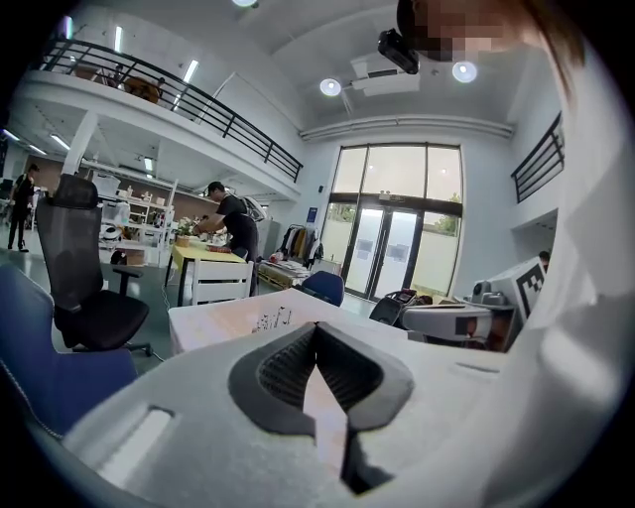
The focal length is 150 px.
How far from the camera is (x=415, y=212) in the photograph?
3.242 m

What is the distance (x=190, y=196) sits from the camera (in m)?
5.366

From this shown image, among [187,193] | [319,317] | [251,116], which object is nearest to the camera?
[319,317]

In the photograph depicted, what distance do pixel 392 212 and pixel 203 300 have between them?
4047 millimetres

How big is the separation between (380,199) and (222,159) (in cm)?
390.0

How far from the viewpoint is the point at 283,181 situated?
13.510ft

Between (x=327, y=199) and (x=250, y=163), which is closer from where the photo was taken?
(x=250, y=163)

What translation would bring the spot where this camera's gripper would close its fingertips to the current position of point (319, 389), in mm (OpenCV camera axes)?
(1, 266, 160)

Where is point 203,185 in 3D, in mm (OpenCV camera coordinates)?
(-4448, -2595, 4852)

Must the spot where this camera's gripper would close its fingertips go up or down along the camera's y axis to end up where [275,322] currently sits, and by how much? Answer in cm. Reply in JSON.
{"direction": "down", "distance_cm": 14.4}

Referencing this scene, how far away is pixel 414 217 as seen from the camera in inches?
128.64

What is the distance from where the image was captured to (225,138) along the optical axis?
267.8 centimetres

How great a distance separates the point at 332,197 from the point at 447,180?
3209mm

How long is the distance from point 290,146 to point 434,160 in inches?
172.02

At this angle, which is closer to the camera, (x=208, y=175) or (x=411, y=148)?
(x=411, y=148)

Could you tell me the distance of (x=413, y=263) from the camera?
318.7 cm

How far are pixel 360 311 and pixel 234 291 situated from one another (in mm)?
2711

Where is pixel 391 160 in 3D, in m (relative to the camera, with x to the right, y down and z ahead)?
(2.149, -2.586, 3.652)

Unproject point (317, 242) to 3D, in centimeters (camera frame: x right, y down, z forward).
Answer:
(4.5, -20.6, 390.2)

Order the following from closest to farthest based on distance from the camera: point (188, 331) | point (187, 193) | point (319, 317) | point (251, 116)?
point (188, 331), point (319, 317), point (251, 116), point (187, 193)

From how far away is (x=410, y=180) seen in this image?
11.007ft

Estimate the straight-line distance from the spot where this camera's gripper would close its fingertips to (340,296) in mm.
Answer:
1283

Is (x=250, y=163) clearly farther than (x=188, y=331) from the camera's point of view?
Yes

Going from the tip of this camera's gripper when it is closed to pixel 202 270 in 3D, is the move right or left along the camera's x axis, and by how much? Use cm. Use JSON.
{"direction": "left", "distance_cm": 61.8}

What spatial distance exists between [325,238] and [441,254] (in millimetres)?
3050

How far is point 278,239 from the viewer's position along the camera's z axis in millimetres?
5099

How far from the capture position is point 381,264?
11.731 feet
